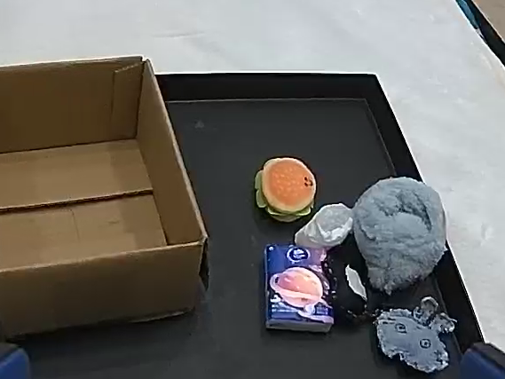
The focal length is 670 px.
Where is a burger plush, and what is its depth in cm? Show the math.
Pixel: (287, 186)
Opposite edges: (255, 189), (316, 189)
Span in pixels = 316 - 255 = 61 px
Actual span ≈ 5.2 cm
Distance = focal length · actual span / span in pixels = 670 · 5.2 / 61 = 57.1 cm
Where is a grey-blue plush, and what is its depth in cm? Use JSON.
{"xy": [399, 232], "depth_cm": 50.4}
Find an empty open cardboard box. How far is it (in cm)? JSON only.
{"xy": [74, 190], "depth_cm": 53.6}
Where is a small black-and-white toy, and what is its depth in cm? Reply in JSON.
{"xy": [349, 281], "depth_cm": 50.6}
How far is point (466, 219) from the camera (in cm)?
60.1
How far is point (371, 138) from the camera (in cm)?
65.3
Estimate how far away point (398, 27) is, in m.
0.802
